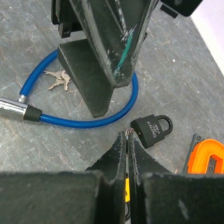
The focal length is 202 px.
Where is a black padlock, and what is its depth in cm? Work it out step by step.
Location: (151, 131)
Edge pixels: (146, 116), (161, 140)
Size in pixels = √((161 - 146)² + (140 - 116)²) = 28 px
Physical size ≈ 5.3 cm
Depth = focal length × physical size / size in pixels = 202 × 5.3 / 28 = 38.2 cm
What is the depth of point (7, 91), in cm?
32.0
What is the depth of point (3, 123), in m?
0.301
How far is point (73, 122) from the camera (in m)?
0.330
